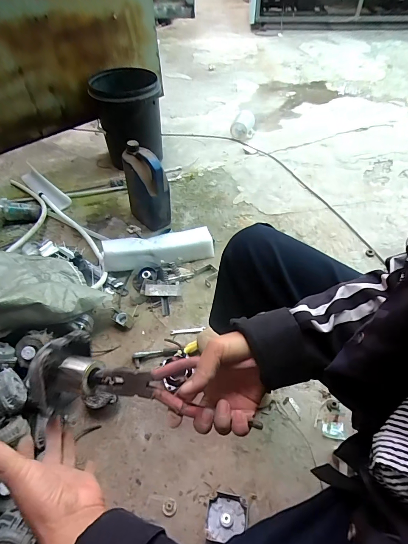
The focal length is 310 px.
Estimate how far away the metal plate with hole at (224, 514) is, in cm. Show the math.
Opposite edges: (223, 492), (223, 543)
Real size across the line of sight ≈ 10.6 cm
Size in the image = 543 − 492 = 51 px
Depth = focal length × real size ÷ size in the image = 310 × 10.6 ÷ 51 = 64.4 cm
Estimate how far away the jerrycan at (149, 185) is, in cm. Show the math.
Opposite edges: (135, 140), (152, 231)
Real size across the line of sight ≈ 34.3 cm
Size in the image = √((152 − 135)² + (231 − 140)²) = 93 px
Depth = focal length × real size ÷ size in the image = 310 × 34.3 ÷ 93 = 114.3 cm
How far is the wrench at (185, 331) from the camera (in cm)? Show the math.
Opposite edges: (170, 334), (204, 329)
Real size across the line of sight ≈ 10.4 cm
Size in the image = √((204 − 170)² + (334 − 329)²) = 34 px
Depth = focal length × real size ÷ size in the image = 310 × 10.4 ÷ 34 = 94.8 cm
